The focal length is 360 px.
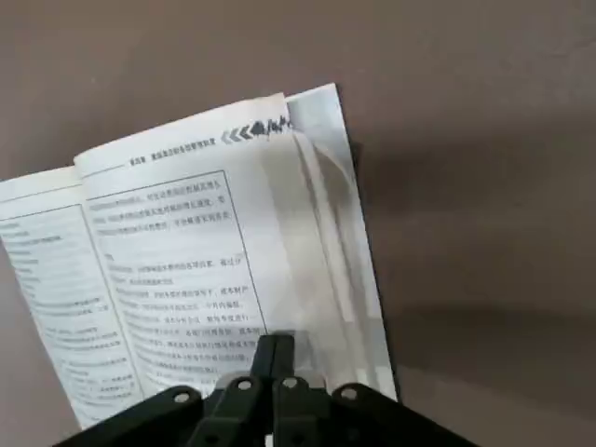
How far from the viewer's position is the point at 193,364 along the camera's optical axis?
19.2 cm

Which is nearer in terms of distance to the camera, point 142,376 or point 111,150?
point 111,150

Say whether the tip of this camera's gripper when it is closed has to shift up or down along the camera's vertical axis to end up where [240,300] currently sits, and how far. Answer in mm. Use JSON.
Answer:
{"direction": "up", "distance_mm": 20}

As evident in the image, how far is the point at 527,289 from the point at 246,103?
12.4cm

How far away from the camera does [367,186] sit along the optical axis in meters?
0.143

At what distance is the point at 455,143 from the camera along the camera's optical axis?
4.83 inches

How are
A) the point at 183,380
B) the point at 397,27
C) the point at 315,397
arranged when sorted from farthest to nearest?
the point at 183,380 > the point at 397,27 > the point at 315,397

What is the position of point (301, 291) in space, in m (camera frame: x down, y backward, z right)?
(0.029, -0.157, 0.001)

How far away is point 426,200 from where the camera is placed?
13.3 cm

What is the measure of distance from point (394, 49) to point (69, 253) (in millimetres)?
223

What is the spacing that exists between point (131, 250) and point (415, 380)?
0.153m

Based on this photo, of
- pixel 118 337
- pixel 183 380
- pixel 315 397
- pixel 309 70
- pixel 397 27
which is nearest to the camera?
pixel 315 397

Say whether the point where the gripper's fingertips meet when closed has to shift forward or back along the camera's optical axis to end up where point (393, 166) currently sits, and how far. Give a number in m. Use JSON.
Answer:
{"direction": "back", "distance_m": 0.020}

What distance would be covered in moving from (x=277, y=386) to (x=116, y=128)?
0.607 ft

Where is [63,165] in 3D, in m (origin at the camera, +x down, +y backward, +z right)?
(-0.044, -0.262, -0.173)

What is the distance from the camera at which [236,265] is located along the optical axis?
16.3cm

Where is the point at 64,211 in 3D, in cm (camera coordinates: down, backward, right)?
(-0.8, -22.2, -14.5)

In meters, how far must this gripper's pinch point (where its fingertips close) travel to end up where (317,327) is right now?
0.019

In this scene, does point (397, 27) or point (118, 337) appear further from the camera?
point (118, 337)

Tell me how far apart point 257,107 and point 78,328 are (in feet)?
0.668

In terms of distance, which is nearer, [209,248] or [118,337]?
[209,248]

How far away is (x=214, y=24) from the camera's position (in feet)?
0.527

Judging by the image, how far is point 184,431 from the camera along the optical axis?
0.264 ft

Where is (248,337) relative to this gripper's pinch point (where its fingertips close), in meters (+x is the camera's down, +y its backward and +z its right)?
(-0.001, -0.016, -0.016)

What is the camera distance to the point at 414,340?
15.1 cm

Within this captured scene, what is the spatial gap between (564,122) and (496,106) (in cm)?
1.9

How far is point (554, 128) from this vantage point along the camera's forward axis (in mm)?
107
